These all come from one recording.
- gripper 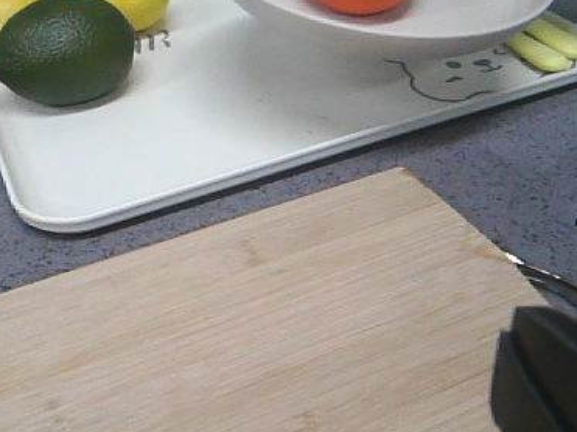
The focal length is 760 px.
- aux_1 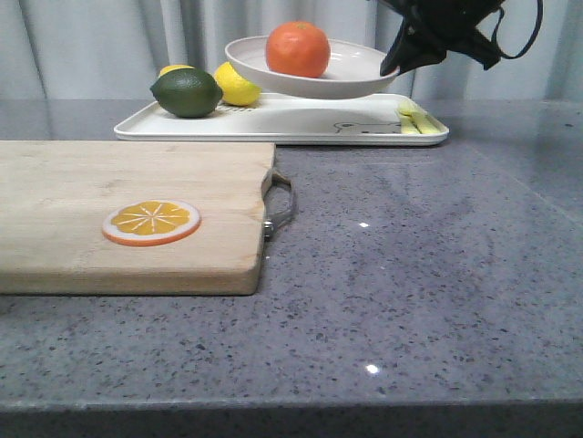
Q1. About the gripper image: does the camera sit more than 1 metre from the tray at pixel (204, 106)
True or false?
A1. false

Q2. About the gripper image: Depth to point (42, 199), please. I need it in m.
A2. I'd say 0.386 metres.

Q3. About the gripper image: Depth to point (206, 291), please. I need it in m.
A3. Approximately 0.316 metres.

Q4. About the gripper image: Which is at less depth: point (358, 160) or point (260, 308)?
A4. Point (260, 308) is the nearer one.

